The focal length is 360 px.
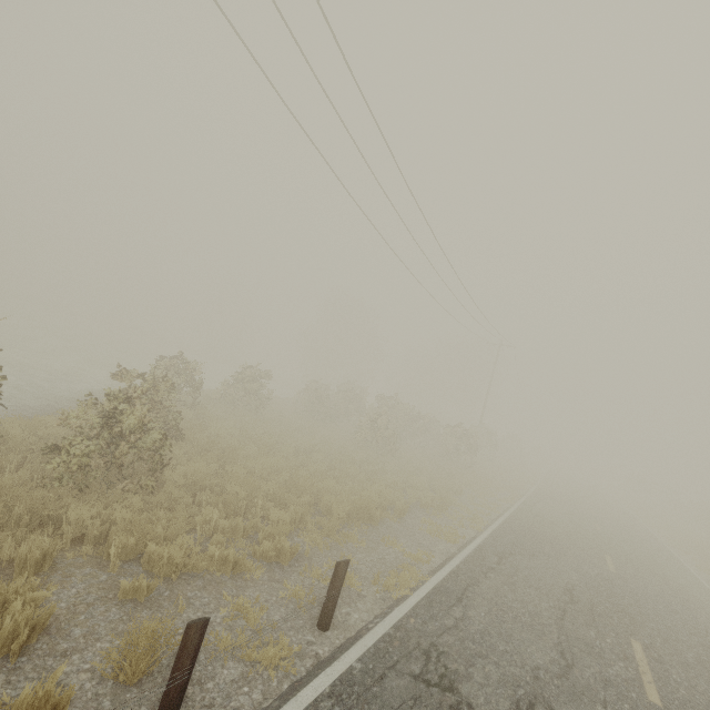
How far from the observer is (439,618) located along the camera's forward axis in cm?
611

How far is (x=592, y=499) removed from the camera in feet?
99.5

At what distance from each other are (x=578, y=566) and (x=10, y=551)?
13827 millimetres

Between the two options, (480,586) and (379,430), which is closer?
(480,586)

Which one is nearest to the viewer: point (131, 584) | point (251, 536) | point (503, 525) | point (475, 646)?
point (131, 584)

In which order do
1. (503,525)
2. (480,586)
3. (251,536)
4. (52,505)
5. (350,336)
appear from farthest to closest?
(350,336) → (503,525) → (480,586) → (251,536) → (52,505)

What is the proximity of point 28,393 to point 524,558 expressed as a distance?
1724 cm

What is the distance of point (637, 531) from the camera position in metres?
21.4

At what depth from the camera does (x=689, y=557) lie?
20.0 m

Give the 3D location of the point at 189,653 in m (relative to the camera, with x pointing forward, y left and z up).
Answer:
(3.26, 1.52, -2.75)

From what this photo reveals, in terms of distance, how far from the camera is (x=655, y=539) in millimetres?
20969

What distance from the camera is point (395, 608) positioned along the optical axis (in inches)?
239

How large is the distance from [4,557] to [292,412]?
785 inches

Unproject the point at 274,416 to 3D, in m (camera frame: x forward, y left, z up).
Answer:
(20.59, 4.67, -3.57)

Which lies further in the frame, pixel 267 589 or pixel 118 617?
pixel 267 589

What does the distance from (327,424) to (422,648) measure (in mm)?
19321

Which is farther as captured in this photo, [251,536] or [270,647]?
[251,536]

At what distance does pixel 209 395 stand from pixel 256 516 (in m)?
12.8

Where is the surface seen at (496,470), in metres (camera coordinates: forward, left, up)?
(28.66, -11.42, -9.36)

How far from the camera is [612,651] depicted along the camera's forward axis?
6.65 meters

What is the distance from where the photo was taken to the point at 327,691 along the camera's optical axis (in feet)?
13.3

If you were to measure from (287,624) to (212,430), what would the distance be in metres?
9.17
